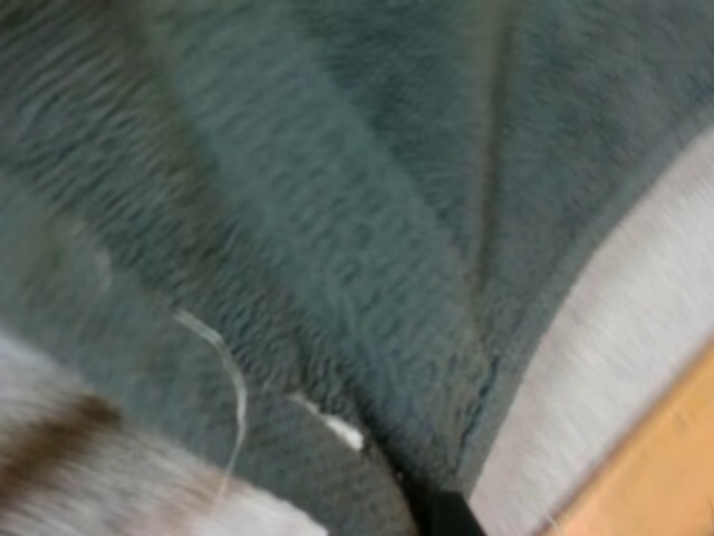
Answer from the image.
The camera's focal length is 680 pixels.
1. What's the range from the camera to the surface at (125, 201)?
9.7 centimetres.
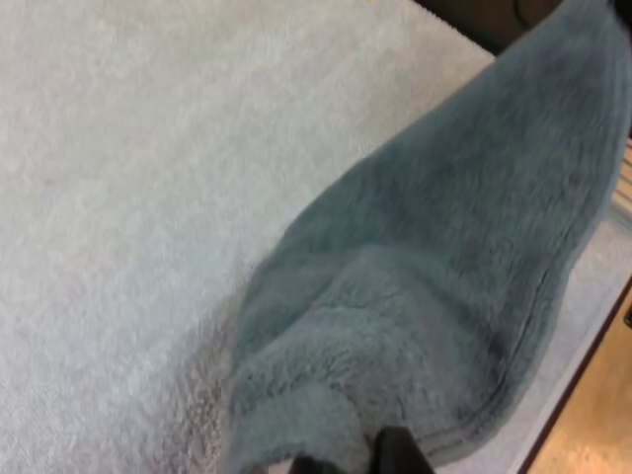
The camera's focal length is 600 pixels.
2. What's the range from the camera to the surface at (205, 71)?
46.0 centimetres.
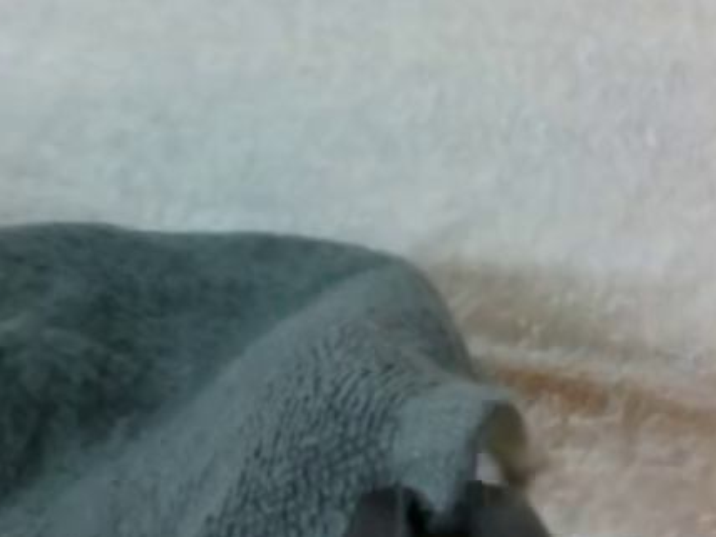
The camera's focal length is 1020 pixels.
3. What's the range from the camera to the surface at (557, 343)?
39.9 centimetres.
